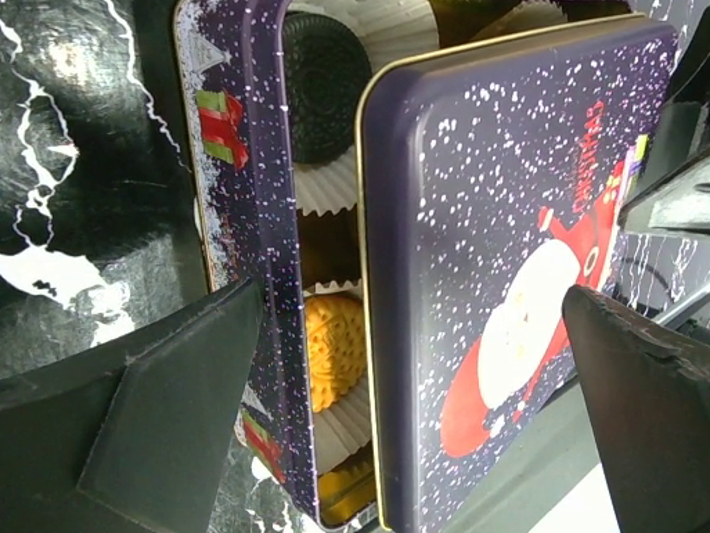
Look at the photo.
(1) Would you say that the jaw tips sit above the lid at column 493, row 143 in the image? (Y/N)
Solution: N
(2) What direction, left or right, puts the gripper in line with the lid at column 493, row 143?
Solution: right
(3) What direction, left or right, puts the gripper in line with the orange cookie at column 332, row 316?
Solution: left
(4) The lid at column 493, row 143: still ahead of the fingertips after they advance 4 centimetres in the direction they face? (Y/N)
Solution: N
